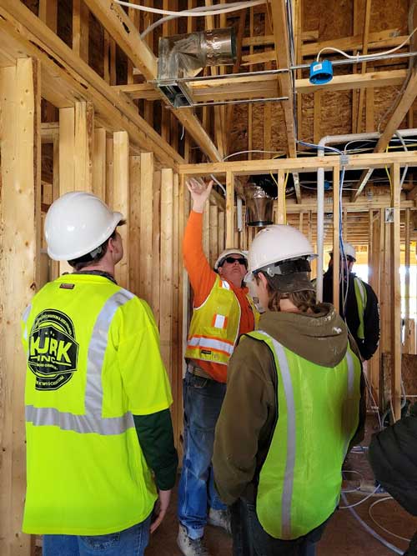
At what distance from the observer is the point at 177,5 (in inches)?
122

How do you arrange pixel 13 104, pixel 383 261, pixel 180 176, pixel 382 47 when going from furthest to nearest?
pixel 383 261
pixel 382 47
pixel 180 176
pixel 13 104

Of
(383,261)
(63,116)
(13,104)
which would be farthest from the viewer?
(383,261)

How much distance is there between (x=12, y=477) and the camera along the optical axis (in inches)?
64.5

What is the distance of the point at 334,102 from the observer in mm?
4758

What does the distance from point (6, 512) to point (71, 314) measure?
3.28ft

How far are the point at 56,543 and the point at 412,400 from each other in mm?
4498

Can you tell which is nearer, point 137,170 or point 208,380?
point 208,380

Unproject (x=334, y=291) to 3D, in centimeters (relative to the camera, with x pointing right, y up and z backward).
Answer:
(105, -11, -337)

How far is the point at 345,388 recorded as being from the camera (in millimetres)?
1354

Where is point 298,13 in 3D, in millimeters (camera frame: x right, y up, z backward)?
(670, 1976, -3045)

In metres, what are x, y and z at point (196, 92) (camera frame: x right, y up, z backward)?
(-0.07, 1.03, -2.27)

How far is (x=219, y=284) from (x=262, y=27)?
150 inches

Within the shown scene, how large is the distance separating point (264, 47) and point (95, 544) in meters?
5.11

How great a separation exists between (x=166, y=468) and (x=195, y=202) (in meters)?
1.48

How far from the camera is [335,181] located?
3316 millimetres

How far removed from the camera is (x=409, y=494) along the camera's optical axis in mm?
893

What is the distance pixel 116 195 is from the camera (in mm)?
2496

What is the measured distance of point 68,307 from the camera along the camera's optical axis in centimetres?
124

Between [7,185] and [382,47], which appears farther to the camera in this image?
[382,47]

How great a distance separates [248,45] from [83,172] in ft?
11.8

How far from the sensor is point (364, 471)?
3709mm

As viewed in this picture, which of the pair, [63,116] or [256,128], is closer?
[63,116]
